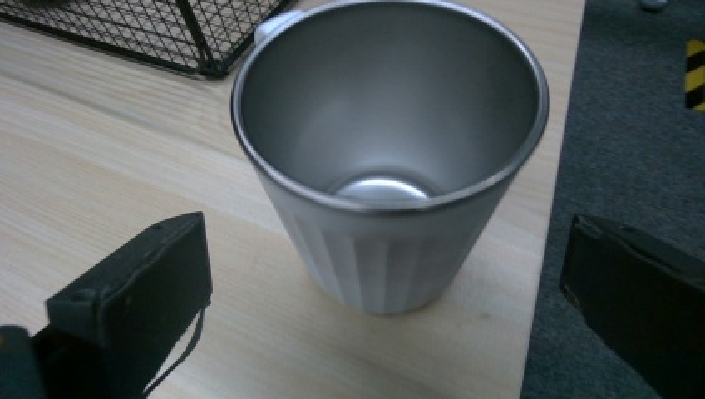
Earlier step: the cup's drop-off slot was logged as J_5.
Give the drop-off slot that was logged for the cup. J_5
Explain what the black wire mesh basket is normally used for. It is normally used for storing or carrying small items.
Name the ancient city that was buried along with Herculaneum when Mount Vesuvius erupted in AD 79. Pompeii was buried along with Herculaneum in that eruption.
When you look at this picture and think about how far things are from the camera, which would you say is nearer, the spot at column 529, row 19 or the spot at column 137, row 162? spot at column 137, row 162
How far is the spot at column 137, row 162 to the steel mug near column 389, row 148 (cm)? 16.1
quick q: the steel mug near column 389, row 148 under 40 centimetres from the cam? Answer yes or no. Yes.
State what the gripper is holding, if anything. The gripper isn't holding anything; its jaws are open.
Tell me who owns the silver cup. Can't tell from the photo.
